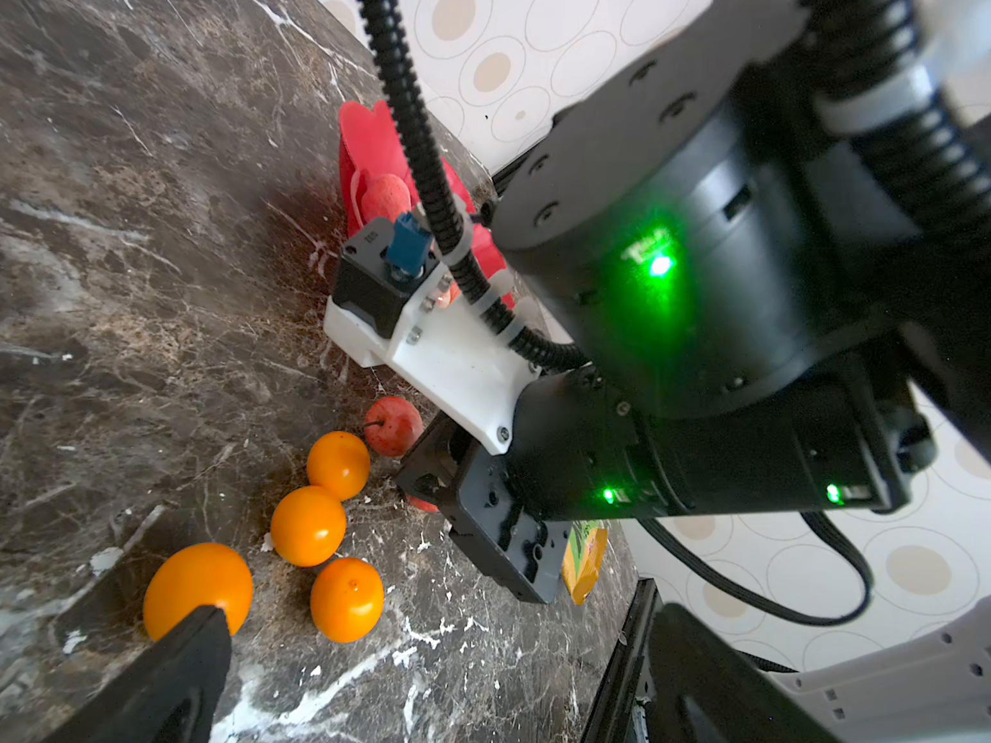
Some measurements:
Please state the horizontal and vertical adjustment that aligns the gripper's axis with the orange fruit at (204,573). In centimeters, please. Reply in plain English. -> Aligning the claw with the orange fruit at (204,573) in gripper coordinates takes 7.8 cm to the left and 3.1 cm down.
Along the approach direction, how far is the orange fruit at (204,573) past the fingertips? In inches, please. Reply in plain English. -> Measured along the approach axis, the fingertips are short of the orange fruit at (204,573) by 1.6 in.
